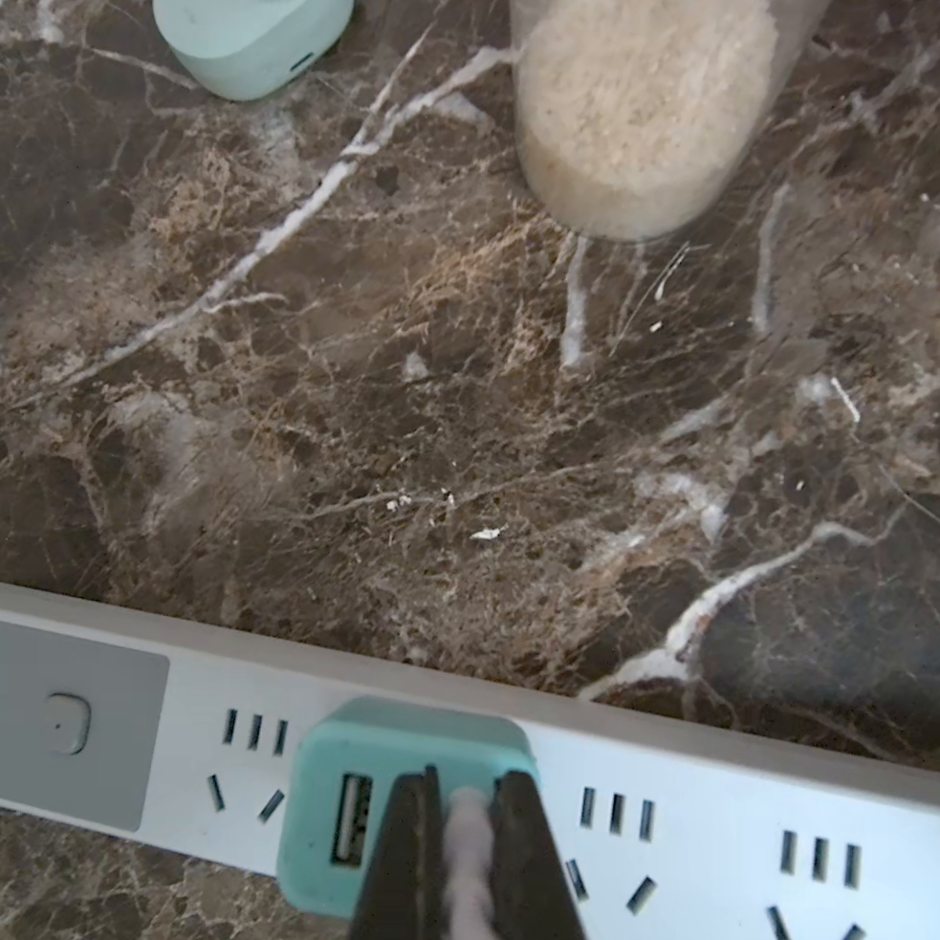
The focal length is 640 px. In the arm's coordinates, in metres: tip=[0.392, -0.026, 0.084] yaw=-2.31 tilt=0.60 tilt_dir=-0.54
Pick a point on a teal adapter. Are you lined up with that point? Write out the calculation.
Teal adapter: at (375, 742)
Where the gripper would land if it went straight down: (460, 803)
Error right in the picture ≈ -0.016 m
Error up in the picture ≈ 0.004 m
Picture right, in the arm's axes = (cos(yaw), sin(yaw)) = (cos(-2.31), sin(-2.31)) = (-0.674, -0.739)
Picture up, in the arm's axes = (-sin(yaw), cos(yaw)) = (0.739, -0.674)
Move = error right × picture right + error up × picture up = -0.016 × (-0.674, -0.739) + 0.004 × (0.739, -0.674) = (0.014, 0.009) m
New position = tip + move = (0.392, -0.026) + (0.014, 0.009) = (0.406, -0.017) m
Distance to move = √(0.014² + 0.009²) = 0.017 m
Lined up (within 0.02 m)? 0.017 < 0.02, so yes
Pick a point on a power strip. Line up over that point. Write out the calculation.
Power strip: at (770, 869)
Where the gripper would land if it went straight down: (460, 803)
Error right in the picture ≈ 0.059 m
Error up in the picture ≈ -0.029 m
Picture right, in the arm's axes = (cos(yaw), sin(yaw)) = (cos(-2.31), sin(-2.31)) = (-0.674, -0.739)
Picture up, in the arm's axes = (-sin(yaw), cos(yaw)) = (0.739, -0.674)
Move = error right × picture right + error up × picture up = 0.059 × (-0.674, -0.739) + (-0.029) × (0.739, -0.674) = (-0.061, -0.024) m
New position = tip + move = (0.392, -0.026) + (-0.061, -0.024) = (0.331, -0.050) m
Distance to move = √((-0.061)² + (-0.024)²) = 0.066 m
Already lined up (within 0.02 m)? 0.066 ≥ 0.02, so no
